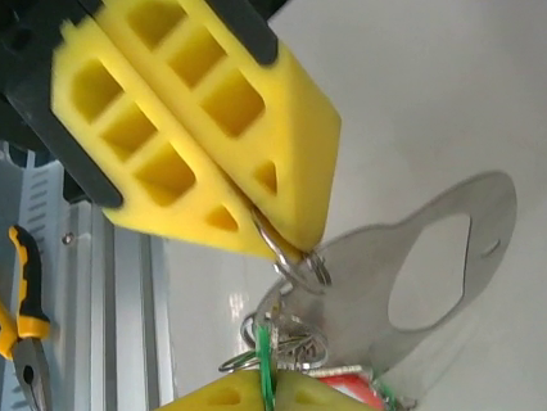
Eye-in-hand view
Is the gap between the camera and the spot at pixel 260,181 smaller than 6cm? nope
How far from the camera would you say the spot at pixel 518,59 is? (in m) around 0.308m
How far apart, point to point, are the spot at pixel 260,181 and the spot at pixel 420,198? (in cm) around 20.9cm
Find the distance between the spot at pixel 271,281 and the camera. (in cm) around 29.7cm
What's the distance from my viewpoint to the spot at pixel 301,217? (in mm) around 99mm
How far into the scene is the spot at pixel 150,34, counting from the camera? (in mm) around 104mm
